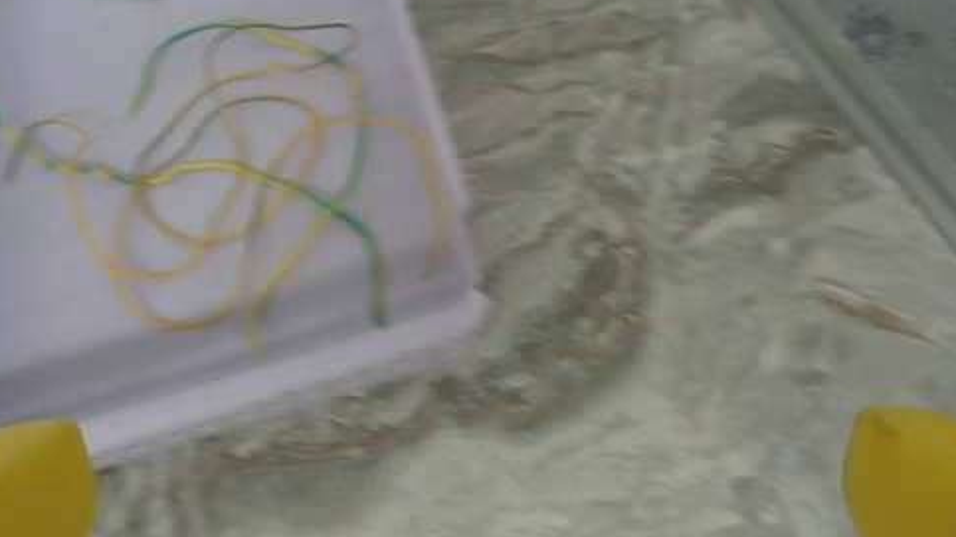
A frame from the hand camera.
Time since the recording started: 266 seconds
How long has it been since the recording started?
It has been 266 seconds since the recording started.
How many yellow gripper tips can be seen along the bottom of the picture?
There are two yellow gripper tips.
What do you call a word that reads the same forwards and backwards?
A palindrome
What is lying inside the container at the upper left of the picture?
It is a tangle of thin strands that look like wires or cords, in yellow, orange and green.
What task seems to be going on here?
The gripper seems to be about to handle or sort the tangled strands, though it isn't holding anything in view.
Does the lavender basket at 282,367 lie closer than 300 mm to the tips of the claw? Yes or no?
Yes.
